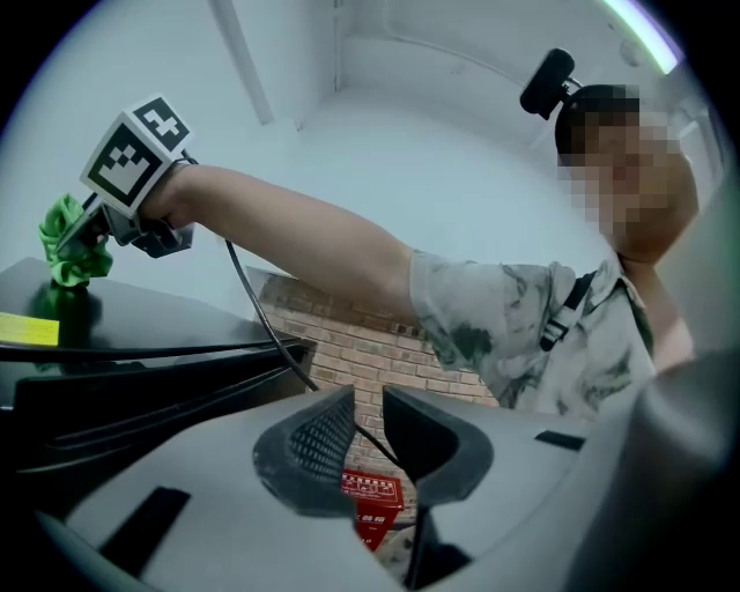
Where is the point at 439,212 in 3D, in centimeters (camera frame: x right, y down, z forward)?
(31.3, -39.2, 71.0)

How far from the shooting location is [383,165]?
28.49 inches

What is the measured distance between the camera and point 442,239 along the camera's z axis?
0.69 m

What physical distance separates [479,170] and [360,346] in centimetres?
117.3

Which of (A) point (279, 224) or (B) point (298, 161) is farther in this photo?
(B) point (298, 161)

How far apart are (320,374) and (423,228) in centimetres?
77.9

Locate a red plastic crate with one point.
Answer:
(374, 498)

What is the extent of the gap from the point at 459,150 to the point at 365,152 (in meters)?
0.58

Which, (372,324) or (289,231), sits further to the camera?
(372,324)

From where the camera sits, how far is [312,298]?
75.6cm

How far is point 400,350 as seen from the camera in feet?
2.51

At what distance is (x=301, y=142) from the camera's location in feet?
2.35

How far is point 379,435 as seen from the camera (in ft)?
2.38

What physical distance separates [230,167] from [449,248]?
1.02 m

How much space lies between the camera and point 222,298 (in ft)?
1.99

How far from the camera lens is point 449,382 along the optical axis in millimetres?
768

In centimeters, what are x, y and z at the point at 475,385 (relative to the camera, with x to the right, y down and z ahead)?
(54.9, 45.4, 77.5)
